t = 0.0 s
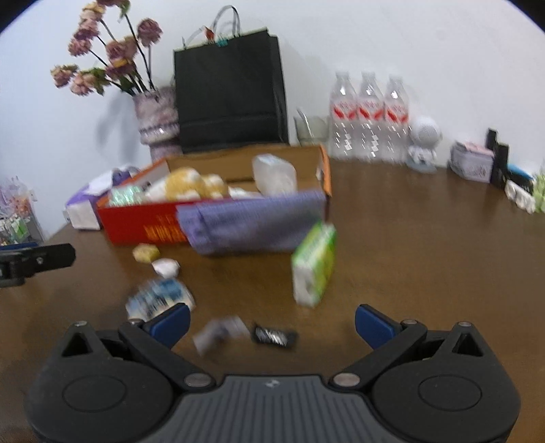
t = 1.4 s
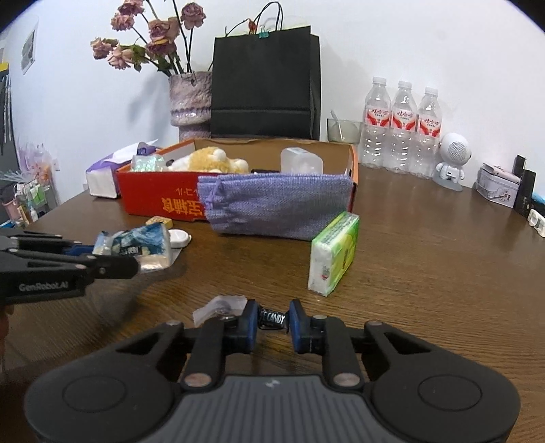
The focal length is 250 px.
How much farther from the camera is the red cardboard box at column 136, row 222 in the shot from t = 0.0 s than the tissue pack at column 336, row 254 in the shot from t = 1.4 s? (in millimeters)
118 millimetres
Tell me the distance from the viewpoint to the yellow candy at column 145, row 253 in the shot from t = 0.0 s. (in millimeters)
299 millimetres
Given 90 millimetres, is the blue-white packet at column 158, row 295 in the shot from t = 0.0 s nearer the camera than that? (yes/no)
no
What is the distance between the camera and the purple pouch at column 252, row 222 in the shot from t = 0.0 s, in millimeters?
237 millimetres
